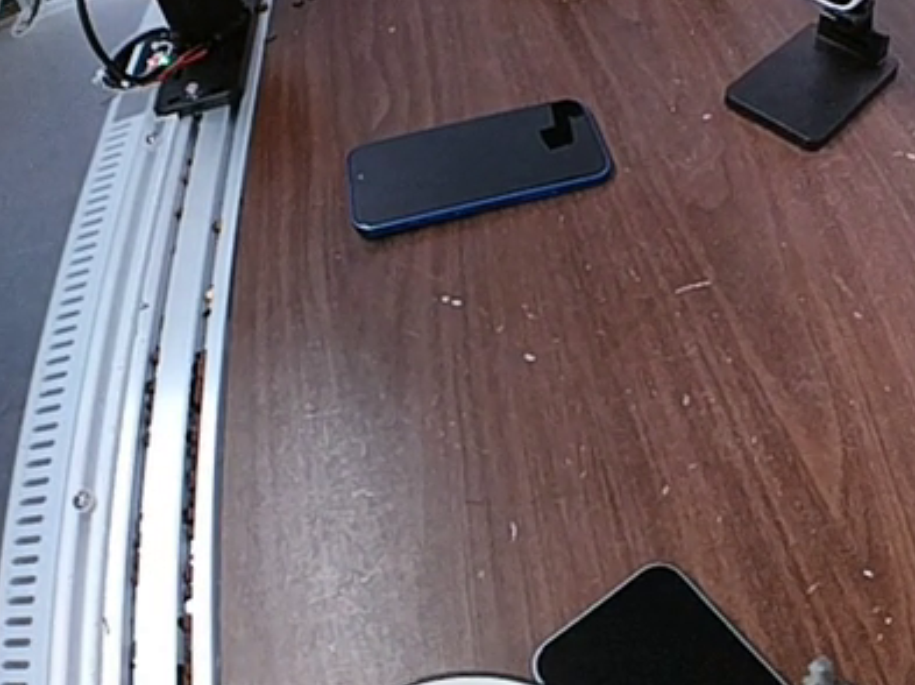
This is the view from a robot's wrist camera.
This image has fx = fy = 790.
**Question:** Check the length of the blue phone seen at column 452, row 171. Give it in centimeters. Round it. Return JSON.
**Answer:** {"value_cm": 15}

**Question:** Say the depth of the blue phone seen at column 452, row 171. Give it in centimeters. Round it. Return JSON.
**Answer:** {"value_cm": 44}

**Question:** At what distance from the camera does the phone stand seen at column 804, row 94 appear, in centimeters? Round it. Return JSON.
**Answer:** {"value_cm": 45}

